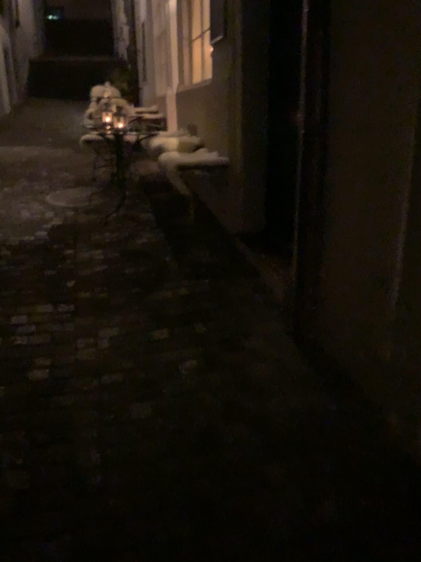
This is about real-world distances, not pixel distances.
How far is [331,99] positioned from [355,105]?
0.20 metres

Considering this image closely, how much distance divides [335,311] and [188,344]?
72cm

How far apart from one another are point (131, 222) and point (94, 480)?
2777mm

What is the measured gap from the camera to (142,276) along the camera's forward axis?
307cm

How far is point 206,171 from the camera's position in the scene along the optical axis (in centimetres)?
393

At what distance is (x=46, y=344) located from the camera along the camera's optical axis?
2.34 m

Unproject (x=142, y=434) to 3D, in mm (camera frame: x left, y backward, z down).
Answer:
(253, -1782, 602)

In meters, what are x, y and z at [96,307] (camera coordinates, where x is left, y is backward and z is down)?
(0.65, -2.71, 0.19)

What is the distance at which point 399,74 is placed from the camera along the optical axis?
1476mm

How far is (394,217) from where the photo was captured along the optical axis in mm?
1561

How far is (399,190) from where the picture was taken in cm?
152

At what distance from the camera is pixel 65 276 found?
309 cm

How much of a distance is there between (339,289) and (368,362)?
1.06ft

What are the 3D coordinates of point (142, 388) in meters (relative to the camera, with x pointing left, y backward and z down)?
(0.29, -2.03, 0.49)

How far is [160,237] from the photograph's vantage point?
3.71m

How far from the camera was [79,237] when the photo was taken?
3797 millimetres

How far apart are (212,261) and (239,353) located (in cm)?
109
